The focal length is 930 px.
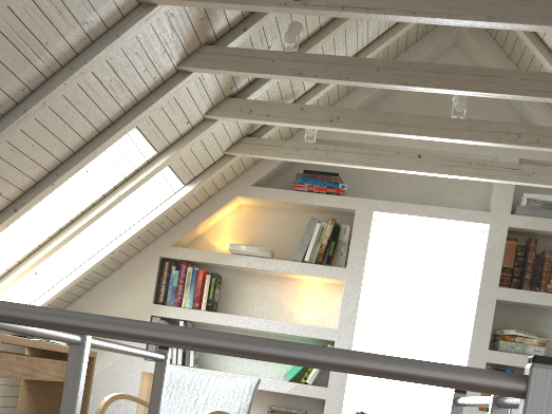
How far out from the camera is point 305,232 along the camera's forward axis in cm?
520

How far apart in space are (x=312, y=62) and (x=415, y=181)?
6.54ft

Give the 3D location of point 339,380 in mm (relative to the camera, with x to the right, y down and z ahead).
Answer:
(349, 926, 5001)

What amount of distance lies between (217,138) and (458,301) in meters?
1.73

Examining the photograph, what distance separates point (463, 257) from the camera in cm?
537

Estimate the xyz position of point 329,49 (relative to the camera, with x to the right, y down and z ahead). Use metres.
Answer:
(0.23, -0.70, 4.53)

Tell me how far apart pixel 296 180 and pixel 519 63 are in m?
1.28

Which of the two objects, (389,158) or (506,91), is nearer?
(506,91)

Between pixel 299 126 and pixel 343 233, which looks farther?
pixel 343 233

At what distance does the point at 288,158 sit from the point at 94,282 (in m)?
1.33

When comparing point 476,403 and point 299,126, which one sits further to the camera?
point 299,126

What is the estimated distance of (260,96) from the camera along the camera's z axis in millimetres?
4445

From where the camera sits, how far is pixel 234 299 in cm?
535

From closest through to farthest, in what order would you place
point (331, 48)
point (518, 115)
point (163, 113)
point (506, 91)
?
point (506, 91), point (163, 113), point (331, 48), point (518, 115)

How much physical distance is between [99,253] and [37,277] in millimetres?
354

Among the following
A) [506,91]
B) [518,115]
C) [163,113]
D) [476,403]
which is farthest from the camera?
[518,115]

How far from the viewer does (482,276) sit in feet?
16.6

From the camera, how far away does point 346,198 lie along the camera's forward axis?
520 centimetres

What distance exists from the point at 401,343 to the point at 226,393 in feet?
5.09

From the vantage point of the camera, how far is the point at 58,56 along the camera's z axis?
2.97 meters

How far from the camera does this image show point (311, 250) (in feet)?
16.9

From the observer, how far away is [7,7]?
260 centimetres

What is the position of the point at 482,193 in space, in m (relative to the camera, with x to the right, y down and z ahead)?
(1.12, -0.05, 5.34)
